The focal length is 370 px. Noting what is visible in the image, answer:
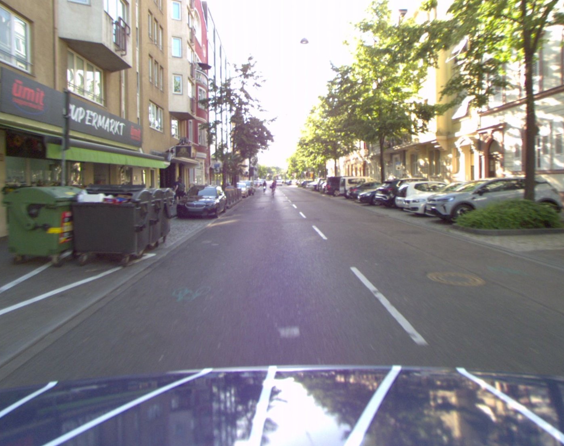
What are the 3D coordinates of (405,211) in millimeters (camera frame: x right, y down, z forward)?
(5389, -584, 16186)

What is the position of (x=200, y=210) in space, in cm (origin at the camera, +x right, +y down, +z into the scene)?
(-351, -57, 1564)

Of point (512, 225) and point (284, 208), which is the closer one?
point (512, 225)

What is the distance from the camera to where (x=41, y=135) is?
10008 mm

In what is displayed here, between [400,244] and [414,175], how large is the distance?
24.9 m

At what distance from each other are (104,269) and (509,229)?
10.5m

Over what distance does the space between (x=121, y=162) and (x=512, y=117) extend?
737 inches

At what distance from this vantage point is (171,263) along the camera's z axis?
7.98 metres

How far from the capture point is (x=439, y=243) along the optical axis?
1018 cm

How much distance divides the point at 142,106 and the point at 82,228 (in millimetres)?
15591

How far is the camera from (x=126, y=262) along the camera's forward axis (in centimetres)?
688

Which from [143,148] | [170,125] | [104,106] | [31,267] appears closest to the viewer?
[31,267]

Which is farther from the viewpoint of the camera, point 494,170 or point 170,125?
point 170,125

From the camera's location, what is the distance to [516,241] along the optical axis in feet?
33.3

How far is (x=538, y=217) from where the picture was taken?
417 inches

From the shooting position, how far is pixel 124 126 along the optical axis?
14.6 m

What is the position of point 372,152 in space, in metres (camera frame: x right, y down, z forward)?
(10.40, -8.23, 42.08)

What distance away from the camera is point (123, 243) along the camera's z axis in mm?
6769

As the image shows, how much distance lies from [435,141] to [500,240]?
17275 mm

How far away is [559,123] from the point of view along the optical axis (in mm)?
15611

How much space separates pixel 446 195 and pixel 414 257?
252 inches

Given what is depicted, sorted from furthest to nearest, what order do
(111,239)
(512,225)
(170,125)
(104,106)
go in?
(170,125) → (104,106) → (512,225) → (111,239)

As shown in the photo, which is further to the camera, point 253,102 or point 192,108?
point 253,102
